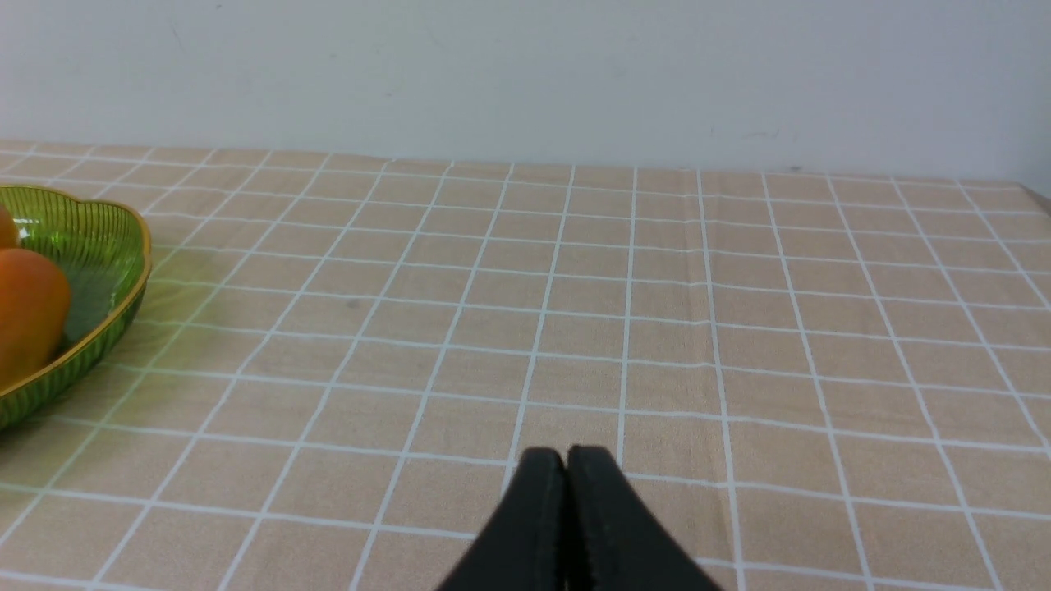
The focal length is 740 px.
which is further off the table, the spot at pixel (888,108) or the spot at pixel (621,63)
the spot at pixel (621,63)

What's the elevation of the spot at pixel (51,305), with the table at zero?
about 3.5 cm

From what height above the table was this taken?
about 23.5 cm

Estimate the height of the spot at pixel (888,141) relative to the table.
about 2.8 cm

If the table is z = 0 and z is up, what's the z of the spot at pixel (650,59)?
about 8.0 cm

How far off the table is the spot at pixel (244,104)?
about 3.7 cm

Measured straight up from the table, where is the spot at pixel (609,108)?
about 4.5 cm

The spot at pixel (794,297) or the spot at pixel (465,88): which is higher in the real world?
the spot at pixel (465,88)

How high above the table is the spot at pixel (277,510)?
about 0.0 cm

